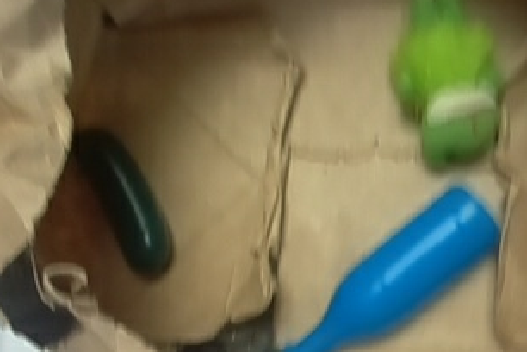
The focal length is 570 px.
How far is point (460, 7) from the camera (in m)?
0.255
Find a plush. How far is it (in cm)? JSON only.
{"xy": [448, 80], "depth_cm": 24.8}
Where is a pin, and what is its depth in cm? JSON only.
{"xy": [395, 282], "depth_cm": 24.7}
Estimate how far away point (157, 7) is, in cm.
27.0
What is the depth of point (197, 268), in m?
0.270
